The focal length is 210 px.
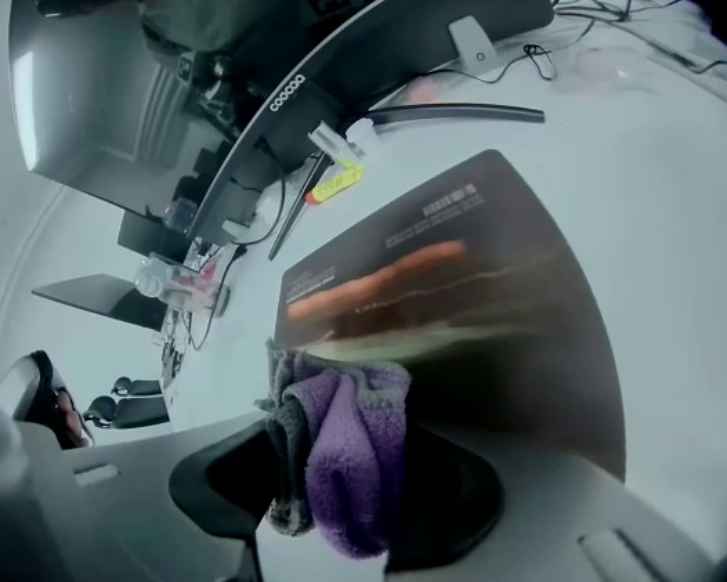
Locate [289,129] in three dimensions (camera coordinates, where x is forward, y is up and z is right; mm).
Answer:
(225, 213, -89)

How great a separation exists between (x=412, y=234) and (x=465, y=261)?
0.044 metres

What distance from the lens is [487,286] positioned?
10.3cm

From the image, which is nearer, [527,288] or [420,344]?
[527,288]

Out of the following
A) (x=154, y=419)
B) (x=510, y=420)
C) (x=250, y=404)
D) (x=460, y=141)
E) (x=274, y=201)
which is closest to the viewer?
(x=510, y=420)

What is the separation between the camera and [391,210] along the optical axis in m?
0.166

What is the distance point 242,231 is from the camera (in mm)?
464

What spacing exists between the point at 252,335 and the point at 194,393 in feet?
1.098

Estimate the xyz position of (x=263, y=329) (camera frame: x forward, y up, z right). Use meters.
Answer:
(0.238, -0.048, -0.124)

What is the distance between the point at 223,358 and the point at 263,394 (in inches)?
6.79

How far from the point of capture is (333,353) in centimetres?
15.1

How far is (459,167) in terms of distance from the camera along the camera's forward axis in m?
0.139

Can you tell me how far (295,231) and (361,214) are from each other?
12.1 cm

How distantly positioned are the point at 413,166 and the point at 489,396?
179mm

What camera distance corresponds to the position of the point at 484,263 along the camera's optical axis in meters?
0.108

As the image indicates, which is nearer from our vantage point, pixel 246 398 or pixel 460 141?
pixel 460 141

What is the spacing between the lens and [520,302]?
0.299 feet

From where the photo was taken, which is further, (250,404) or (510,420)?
(250,404)

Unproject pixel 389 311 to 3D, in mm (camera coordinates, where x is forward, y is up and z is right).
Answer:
(134, -13, 17)

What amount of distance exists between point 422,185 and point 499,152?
0.062 m

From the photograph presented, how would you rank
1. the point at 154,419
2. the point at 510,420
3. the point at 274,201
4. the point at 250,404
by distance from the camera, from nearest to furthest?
the point at 510,420 < the point at 250,404 < the point at 274,201 < the point at 154,419

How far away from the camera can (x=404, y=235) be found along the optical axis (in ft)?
0.487

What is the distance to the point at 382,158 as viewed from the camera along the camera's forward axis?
205mm
